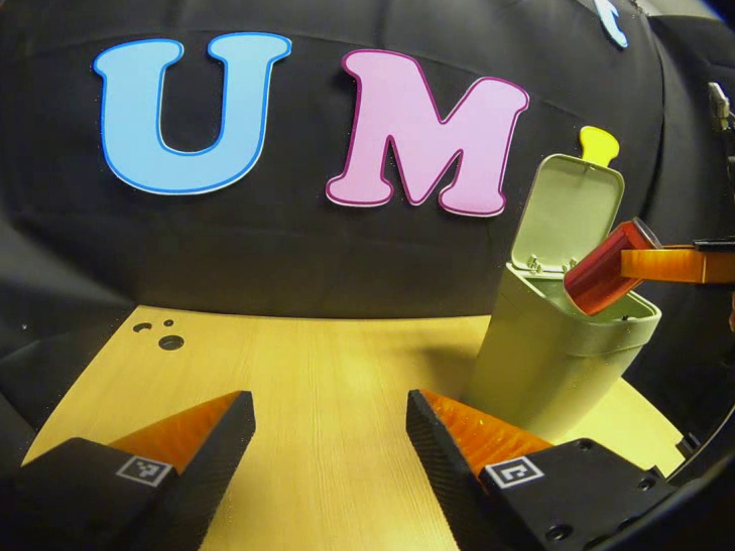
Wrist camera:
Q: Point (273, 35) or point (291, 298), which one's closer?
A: Point (273, 35).
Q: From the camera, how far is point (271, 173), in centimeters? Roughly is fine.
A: 47 centimetres.
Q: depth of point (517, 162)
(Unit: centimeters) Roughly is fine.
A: 55 centimetres.
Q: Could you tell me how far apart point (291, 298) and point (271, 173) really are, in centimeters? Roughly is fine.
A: 30 centimetres.
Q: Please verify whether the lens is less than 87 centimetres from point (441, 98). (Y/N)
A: Y.
